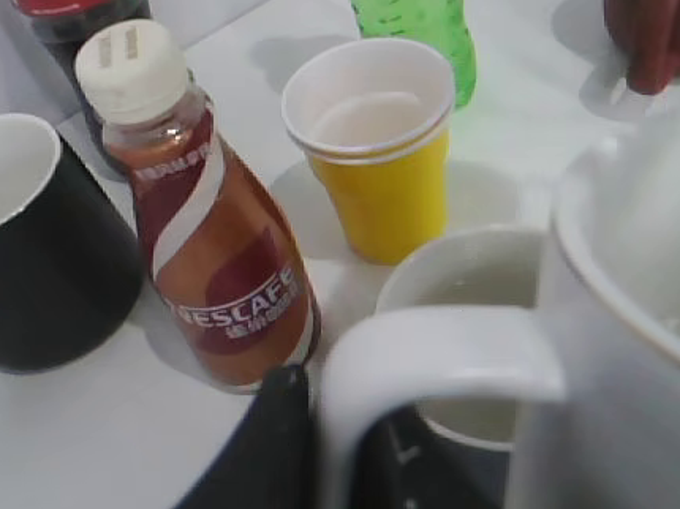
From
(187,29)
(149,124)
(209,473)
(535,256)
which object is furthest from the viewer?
(187,29)

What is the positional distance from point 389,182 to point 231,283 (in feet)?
0.260

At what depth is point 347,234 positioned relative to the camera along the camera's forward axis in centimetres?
37.0

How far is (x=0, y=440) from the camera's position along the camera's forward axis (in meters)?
0.341

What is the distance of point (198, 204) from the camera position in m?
0.260

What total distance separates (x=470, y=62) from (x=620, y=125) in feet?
0.271

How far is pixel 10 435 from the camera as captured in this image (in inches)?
13.48

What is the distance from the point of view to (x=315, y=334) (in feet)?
1.099

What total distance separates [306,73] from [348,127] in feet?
0.104

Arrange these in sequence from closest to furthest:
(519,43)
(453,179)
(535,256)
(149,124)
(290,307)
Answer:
1. (149,124)
2. (535,256)
3. (290,307)
4. (453,179)
5. (519,43)

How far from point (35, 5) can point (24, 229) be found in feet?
0.364

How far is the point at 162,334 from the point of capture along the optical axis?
0.364 meters

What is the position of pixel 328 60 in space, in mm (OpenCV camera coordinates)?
(-5, -86, 342)

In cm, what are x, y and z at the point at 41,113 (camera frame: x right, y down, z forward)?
(-18.8, -8.9, 48.2)

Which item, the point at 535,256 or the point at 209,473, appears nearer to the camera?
the point at 209,473

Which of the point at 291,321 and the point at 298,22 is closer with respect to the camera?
the point at 291,321

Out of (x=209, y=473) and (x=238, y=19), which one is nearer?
(x=209, y=473)

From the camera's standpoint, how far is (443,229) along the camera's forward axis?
0.366 metres

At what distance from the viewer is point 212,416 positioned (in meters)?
0.330

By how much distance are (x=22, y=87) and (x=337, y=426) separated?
43.4cm

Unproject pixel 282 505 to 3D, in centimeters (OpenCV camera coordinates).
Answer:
(-0.6, 2.6, 8.2)

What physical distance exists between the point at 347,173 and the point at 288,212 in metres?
0.095

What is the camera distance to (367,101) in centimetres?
35.3
